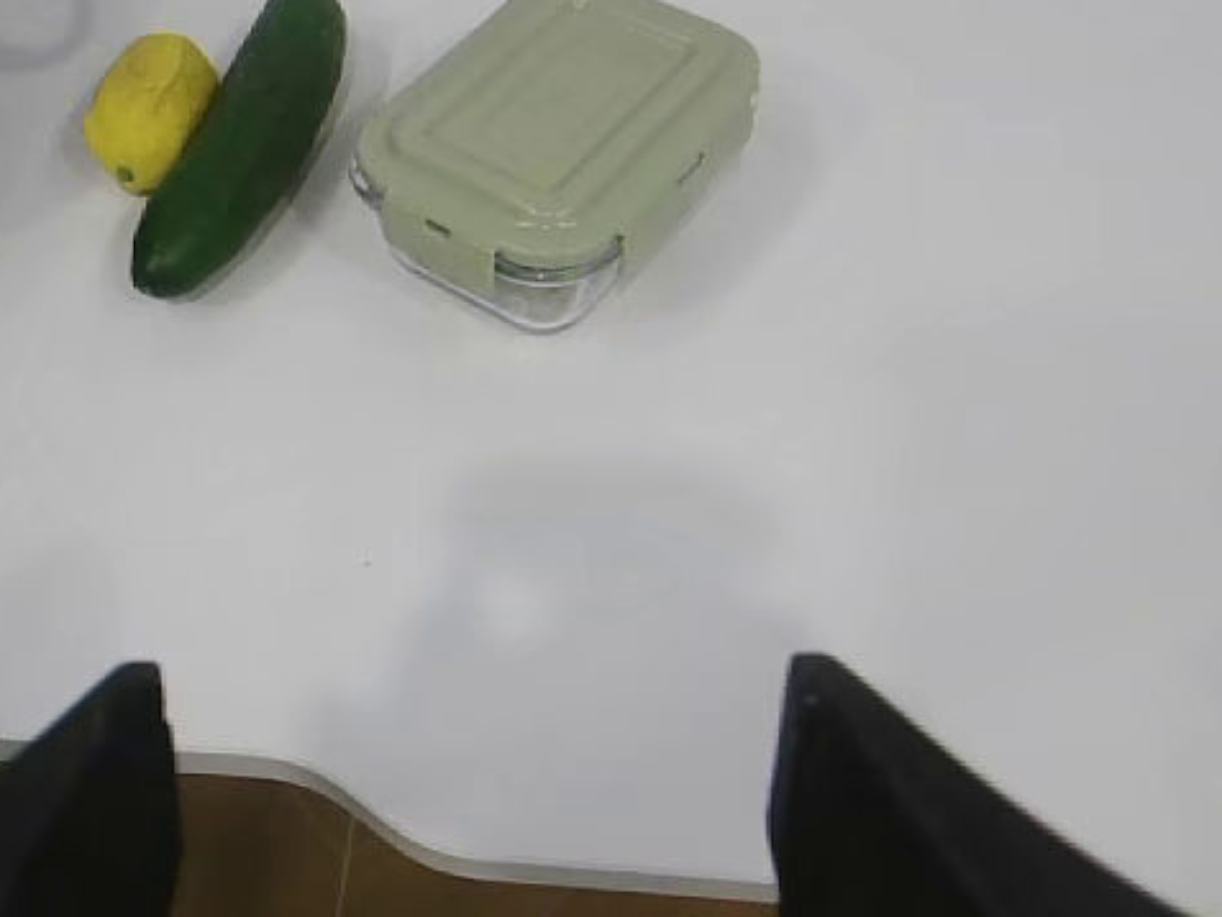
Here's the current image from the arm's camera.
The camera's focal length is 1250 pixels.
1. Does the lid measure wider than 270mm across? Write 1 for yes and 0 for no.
0
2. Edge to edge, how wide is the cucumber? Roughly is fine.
38mm
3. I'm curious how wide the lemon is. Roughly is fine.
39mm
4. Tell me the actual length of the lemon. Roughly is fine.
59mm
